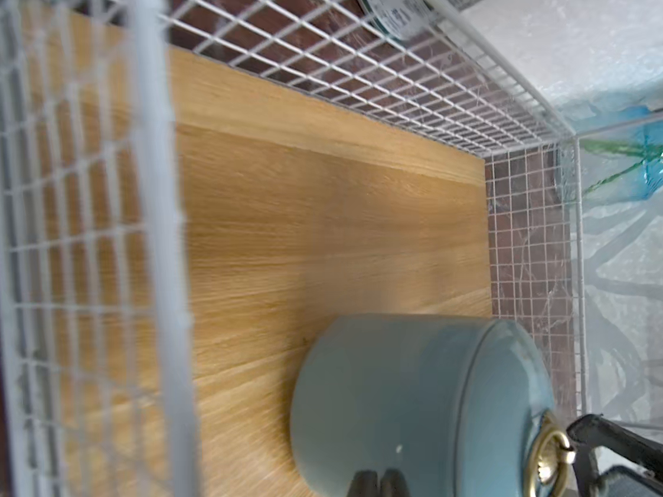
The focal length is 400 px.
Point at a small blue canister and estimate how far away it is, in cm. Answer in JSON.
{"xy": [423, 396], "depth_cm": 12.5}
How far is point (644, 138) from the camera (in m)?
0.518
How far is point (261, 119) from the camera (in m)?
0.150
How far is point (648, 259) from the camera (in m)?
0.672
